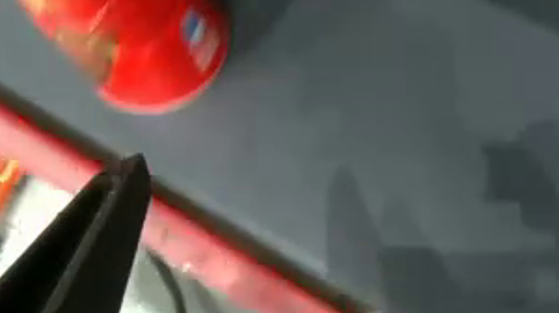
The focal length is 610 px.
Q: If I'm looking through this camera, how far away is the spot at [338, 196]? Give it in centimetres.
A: 26.6 centimetres.
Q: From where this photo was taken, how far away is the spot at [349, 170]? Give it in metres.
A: Estimated at 0.269 metres.
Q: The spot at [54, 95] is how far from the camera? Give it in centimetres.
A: The spot at [54, 95] sits about 30.9 centimetres away.
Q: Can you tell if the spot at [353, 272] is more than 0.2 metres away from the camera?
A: yes
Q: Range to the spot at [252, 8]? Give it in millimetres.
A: 308 millimetres.
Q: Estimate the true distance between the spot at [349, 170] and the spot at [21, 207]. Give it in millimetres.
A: Roughly 1165 millimetres in a straight line.
